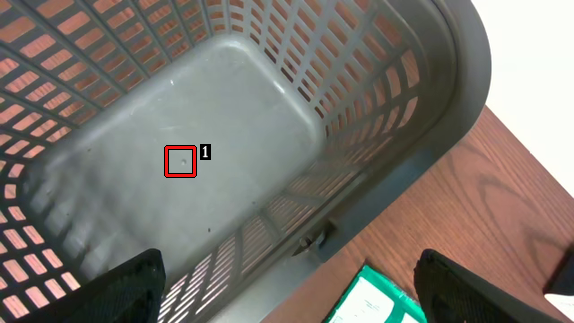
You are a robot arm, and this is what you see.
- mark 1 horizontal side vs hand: Left
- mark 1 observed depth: 0.40 m
